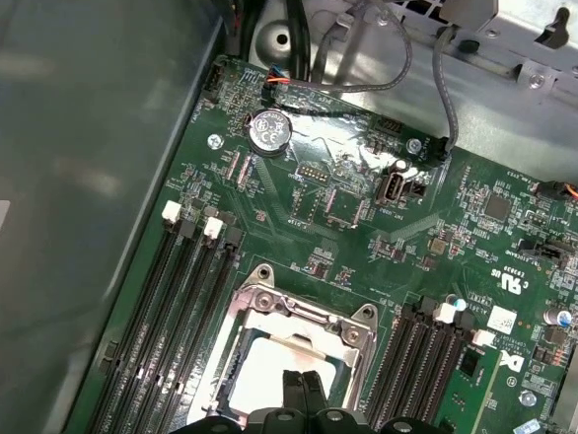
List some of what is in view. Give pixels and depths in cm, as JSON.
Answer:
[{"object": "silver cpu", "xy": [265, 372], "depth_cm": 18.2}]

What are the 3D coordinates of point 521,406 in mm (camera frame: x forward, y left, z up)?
(196, -118, -97)

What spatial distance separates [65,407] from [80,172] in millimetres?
132

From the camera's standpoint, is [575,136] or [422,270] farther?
[575,136]

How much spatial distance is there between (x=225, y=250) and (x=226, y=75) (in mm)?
89

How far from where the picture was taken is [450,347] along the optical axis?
0.191m

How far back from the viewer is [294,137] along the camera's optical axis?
19.9 centimetres

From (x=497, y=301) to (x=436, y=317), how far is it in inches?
1.69

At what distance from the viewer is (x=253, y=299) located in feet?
0.612

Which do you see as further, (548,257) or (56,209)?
(548,257)

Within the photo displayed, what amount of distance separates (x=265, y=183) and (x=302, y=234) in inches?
1.22

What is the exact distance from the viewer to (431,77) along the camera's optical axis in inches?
8.60

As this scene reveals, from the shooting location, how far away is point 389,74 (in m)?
0.218

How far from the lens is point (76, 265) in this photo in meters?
0.140

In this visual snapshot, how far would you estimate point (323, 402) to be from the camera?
0.119m

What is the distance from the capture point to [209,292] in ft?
0.621

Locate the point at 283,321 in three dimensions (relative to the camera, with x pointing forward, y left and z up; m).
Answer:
(0.186, 0.003, -0.050)

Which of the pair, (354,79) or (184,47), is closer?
(184,47)
